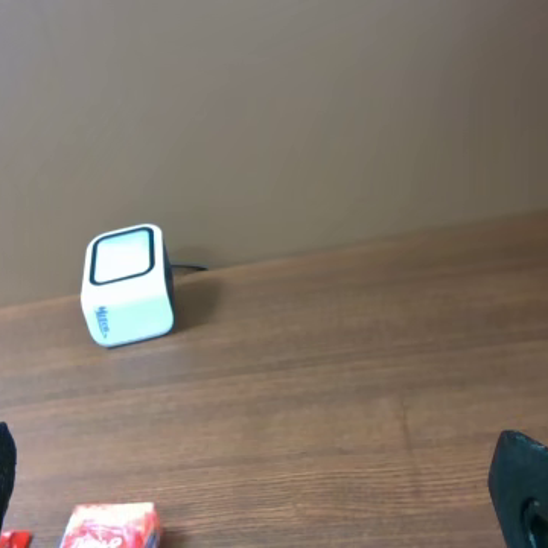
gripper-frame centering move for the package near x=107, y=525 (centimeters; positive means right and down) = [-8, 16]
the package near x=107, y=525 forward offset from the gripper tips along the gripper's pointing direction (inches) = 4
